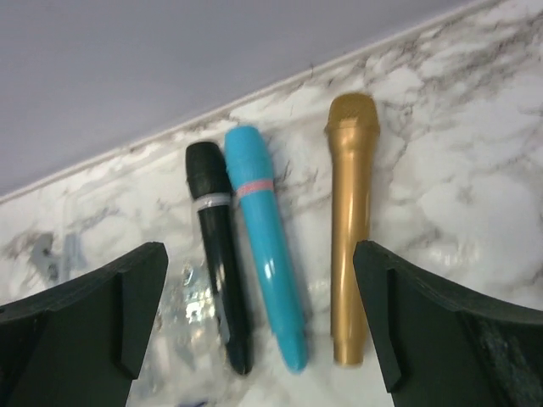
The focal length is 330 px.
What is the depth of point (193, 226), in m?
0.38
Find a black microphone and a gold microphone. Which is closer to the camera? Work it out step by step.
Black microphone: pixel (209, 186), depth ≈ 33.4 cm
Gold microphone: pixel (351, 129), depth ≈ 28.3 cm
Depths: 28.3 < 33.4
Answer: gold microphone
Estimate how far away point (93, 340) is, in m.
0.09
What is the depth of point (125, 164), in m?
0.43
